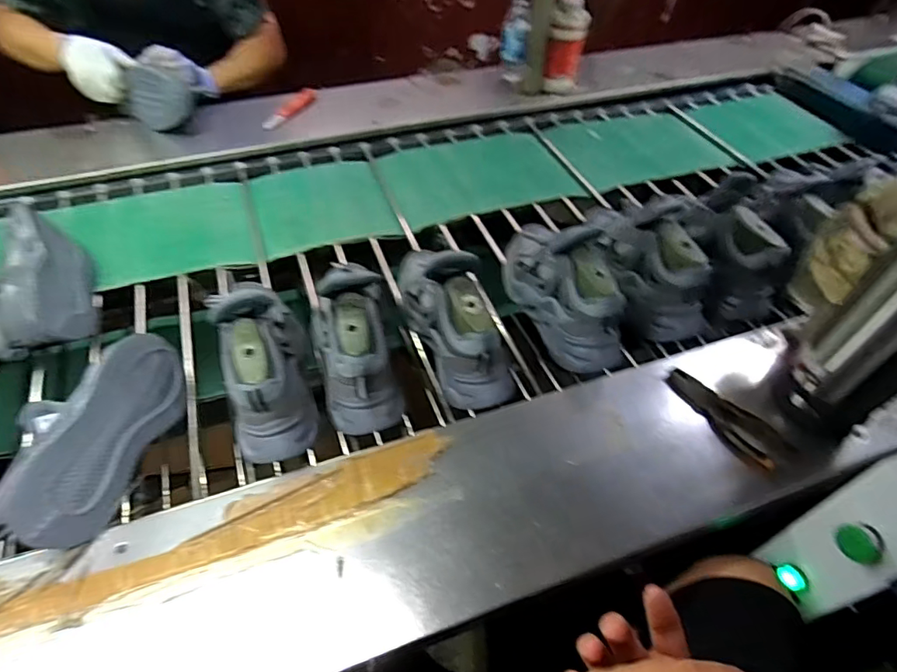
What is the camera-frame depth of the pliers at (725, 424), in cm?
69.2
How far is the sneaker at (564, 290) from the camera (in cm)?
79.0
